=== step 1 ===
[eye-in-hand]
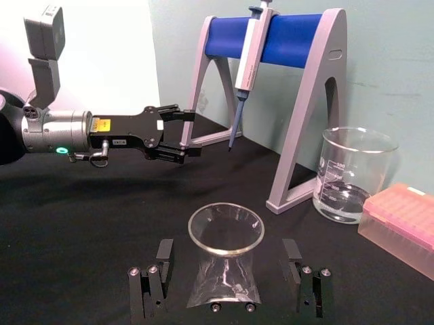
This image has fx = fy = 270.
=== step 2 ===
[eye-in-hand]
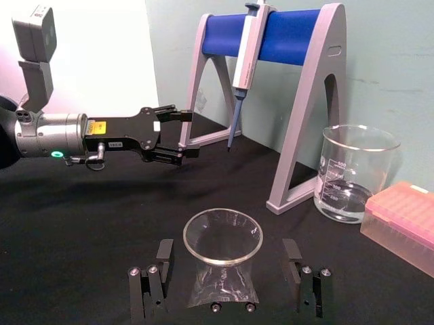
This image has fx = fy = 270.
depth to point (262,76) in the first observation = 57.5 cm
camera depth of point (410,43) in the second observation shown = 32.9 cm
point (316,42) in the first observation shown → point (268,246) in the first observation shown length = 26.2 cm
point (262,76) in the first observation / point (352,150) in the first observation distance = 31.0 cm
